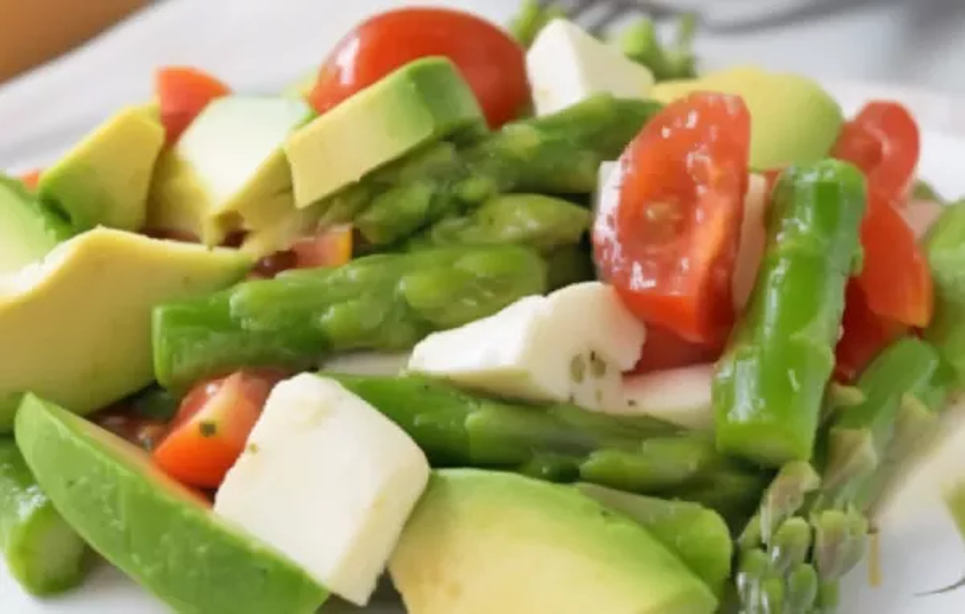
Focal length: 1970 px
Q: camera to the green asparagus spear located at column 541, row 437 distance pls
A: 23.6 centimetres.
Q: How much distance separates the camera from the sliced tomato located at column 681, row 216?
A: 25.2 centimetres.
Q: Is the avocado slice located at column 380, row 127 less than 51 centimetres away from where the picture was taken? Write 1 for yes and 0 for no.
A: 1
Q: Determine whether the curved avocado slice located at column 772, row 113 is located at a distance greater than 10 centimetres from the camera. Write 1 for yes and 0 for no.
A: 1
